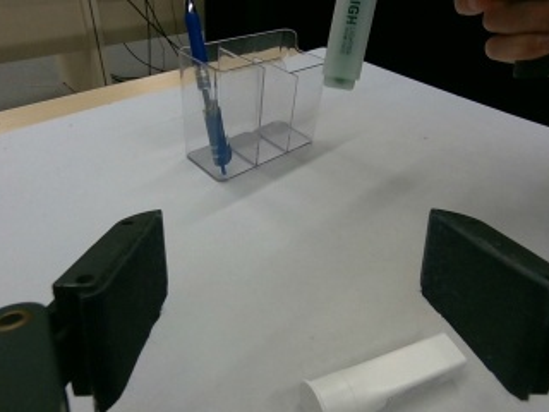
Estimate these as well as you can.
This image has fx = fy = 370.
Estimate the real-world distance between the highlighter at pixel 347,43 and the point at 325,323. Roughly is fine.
Approximately 18 cm
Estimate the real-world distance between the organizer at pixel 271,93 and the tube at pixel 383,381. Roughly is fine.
Approximately 23 cm
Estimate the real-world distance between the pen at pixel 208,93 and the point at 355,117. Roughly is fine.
Approximately 23 cm
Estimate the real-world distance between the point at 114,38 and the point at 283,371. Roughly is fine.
Approximately 174 cm
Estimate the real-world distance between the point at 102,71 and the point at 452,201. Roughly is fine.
Approximately 169 cm
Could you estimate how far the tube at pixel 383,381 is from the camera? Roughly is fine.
Approximately 18 cm
